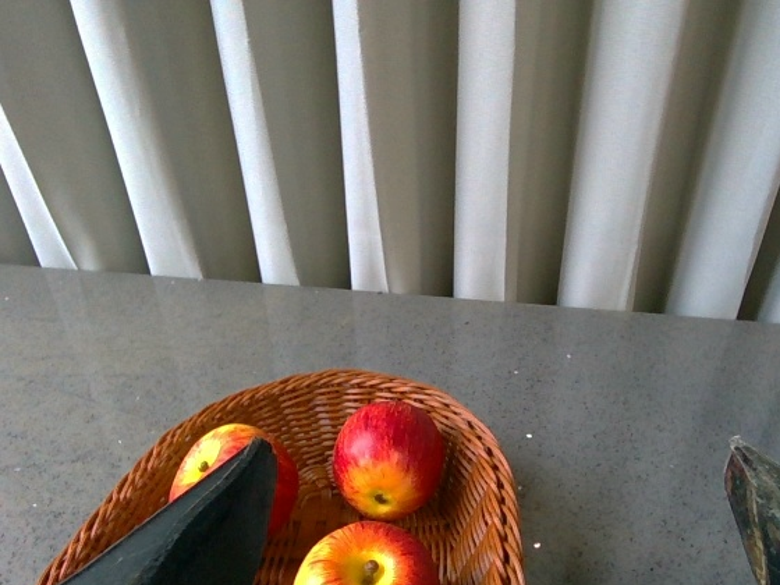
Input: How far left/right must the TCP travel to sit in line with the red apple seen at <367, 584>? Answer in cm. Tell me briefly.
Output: Around 4.5 centimeters left.
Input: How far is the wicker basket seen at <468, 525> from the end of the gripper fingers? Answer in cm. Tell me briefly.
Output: Around 25.3 centimeters to the wicker basket.
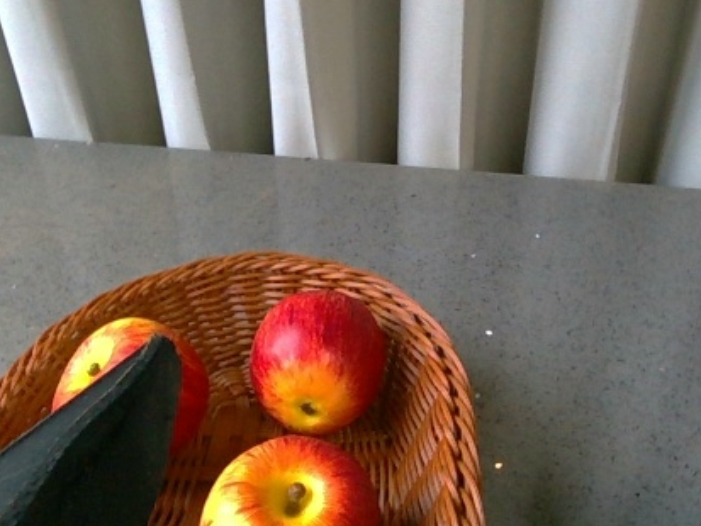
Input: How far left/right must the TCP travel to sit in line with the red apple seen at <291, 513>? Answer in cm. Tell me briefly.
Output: Around 4.5 centimeters left.
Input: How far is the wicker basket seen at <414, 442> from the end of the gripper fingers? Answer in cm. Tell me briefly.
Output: Around 25.4 centimeters to the wicker basket.
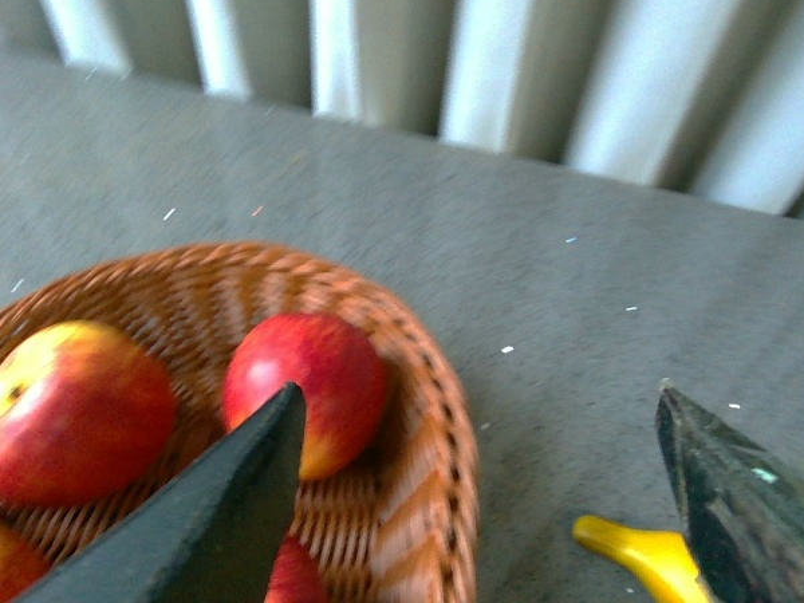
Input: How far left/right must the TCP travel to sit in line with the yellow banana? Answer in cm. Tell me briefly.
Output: Around 9.4 centimeters right.
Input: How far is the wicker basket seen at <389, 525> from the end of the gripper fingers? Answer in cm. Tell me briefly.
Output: Around 15.8 centimeters to the wicker basket.
